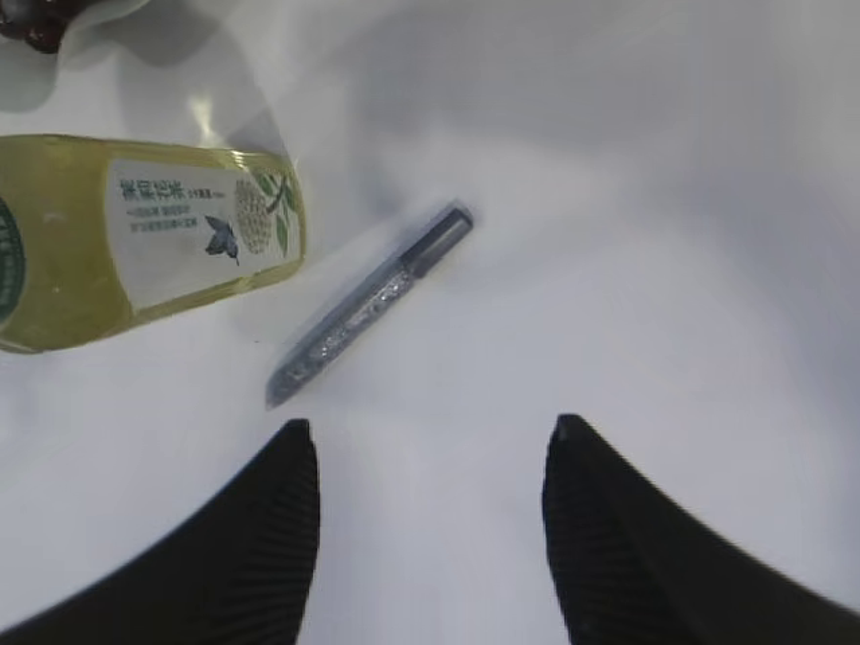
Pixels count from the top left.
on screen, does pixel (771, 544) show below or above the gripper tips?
Below.
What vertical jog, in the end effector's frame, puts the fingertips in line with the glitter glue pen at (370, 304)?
0.049 m down.
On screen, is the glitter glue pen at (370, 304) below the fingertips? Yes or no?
No.
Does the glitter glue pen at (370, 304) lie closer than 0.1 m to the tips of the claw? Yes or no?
No.
